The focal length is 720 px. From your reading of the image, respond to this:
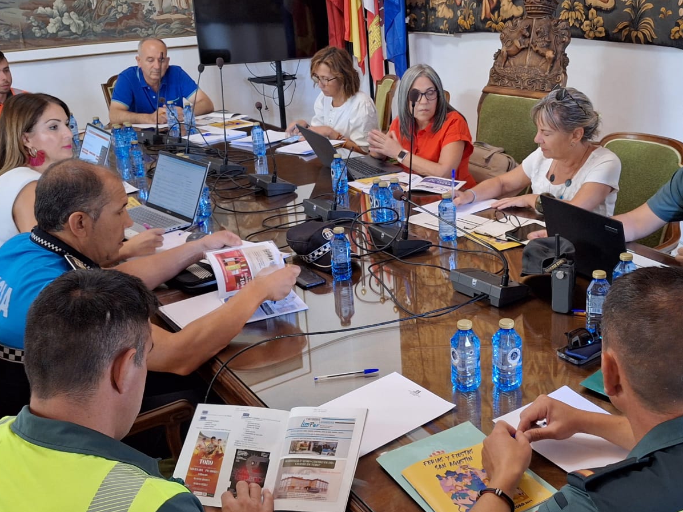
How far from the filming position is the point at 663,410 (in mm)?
955

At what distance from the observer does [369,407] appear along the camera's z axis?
1439mm

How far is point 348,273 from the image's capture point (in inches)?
83.9

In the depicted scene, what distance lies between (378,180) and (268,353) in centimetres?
141

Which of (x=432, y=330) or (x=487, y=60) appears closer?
(x=432, y=330)

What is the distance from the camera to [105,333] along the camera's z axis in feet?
3.78

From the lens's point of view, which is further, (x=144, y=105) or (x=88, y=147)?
(x=144, y=105)

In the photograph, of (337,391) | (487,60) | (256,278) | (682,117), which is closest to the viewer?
(337,391)

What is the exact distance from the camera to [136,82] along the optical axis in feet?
15.4

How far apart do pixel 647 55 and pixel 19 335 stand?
308cm

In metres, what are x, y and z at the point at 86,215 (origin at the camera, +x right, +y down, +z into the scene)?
(-0.62, -0.10, 1.84)

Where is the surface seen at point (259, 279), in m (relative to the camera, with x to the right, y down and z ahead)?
(-0.20, 0.06, 1.82)

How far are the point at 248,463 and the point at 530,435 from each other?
0.51 m

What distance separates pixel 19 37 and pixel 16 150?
10.7ft

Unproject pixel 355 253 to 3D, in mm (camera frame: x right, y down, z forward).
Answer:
(48, -8, 2283)

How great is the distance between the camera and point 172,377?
208 cm

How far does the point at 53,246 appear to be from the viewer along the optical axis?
5.88 ft

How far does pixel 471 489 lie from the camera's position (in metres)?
1.18

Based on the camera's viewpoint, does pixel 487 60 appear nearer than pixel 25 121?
No

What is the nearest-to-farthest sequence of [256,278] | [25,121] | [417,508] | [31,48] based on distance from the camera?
1. [417,508]
2. [256,278]
3. [25,121]
4. [31,48]

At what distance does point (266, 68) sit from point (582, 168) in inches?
165

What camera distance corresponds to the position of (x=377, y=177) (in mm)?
3042

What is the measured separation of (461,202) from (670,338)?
1.77 metres
